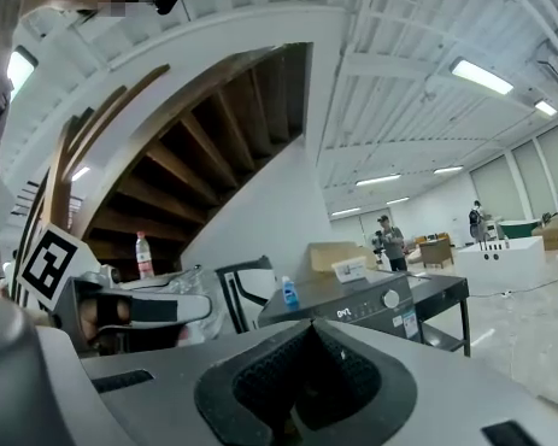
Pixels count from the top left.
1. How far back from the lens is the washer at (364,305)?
55.8 centimetres
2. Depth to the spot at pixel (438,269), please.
351.0 centimetres
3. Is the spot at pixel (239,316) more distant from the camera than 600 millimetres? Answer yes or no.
yes
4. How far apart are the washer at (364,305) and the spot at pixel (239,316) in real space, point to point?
115.6 centimetres
